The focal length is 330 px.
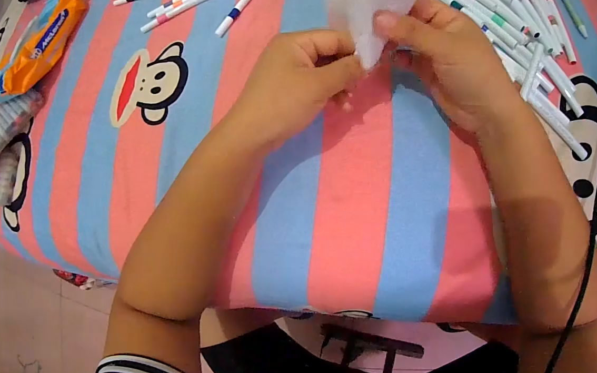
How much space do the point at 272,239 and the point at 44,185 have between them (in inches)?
12.97

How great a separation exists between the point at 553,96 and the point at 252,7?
1.139 ft

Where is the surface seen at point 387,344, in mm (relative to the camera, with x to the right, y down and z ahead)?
(251, 431, 793)

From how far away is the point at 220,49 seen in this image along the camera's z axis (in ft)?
1.097

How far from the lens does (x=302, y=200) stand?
28.5 cm

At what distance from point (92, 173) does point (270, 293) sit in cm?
24.6

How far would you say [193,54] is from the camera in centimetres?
33.8

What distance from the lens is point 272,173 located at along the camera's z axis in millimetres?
293

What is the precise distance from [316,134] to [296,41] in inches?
3.70

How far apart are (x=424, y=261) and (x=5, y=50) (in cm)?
86.1

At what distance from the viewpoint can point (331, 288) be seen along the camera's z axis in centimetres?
28.4

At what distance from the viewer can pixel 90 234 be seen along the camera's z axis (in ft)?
1.077

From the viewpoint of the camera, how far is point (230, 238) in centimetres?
28.1

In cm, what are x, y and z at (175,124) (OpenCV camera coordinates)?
(-12.9, -6.6, 32.1)

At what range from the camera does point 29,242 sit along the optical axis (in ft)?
1.171

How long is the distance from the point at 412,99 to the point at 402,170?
0.216 ft

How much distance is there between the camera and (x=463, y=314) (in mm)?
269

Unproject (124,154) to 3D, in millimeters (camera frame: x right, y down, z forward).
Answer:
(-192, -35, 322)
